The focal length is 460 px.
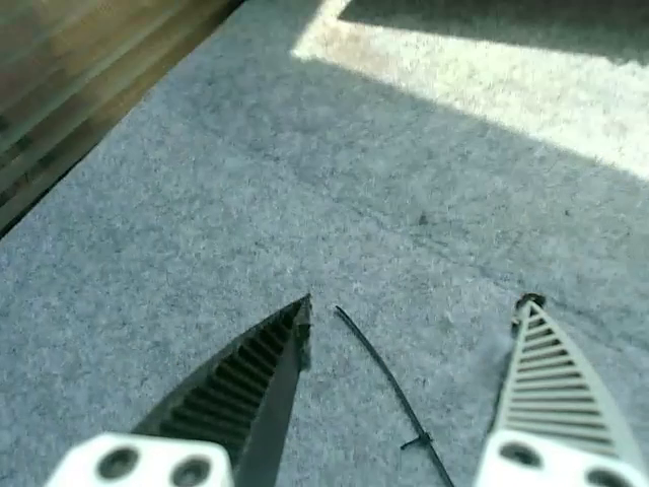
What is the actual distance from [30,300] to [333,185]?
0.698 feet

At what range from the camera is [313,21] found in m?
0.369

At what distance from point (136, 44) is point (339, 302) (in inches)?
11.39

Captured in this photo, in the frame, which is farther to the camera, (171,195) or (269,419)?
(171,195)

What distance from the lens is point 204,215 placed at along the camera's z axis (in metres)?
0.296

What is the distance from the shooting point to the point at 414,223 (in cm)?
25.1

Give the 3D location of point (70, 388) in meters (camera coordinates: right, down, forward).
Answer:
(-0.144, 0.082, 0.262)

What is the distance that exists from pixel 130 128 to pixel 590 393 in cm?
36.4

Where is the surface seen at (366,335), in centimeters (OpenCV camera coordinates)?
(2.1, 4.6, 22.7)

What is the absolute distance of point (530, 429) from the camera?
0.264ft

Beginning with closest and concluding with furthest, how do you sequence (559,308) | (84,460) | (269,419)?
(84,460) < (269,419) < (559,308)

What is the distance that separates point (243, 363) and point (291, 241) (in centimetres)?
16.5

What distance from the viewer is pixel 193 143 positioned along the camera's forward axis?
13.16 inches

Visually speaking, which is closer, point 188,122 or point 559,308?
point 559,308

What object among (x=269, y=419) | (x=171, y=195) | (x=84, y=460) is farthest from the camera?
(x=171, y=195)

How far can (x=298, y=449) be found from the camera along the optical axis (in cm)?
21.0

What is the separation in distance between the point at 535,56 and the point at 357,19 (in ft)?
0.454

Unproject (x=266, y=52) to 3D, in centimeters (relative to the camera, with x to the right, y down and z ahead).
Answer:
(-4.6, -15.2, 36.6)

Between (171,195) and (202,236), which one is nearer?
(202,236)

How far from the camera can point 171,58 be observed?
0.394 m

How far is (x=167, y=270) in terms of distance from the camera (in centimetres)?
28.3

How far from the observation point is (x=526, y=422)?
8.2 centimetres

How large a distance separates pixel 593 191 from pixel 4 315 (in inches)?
14.22
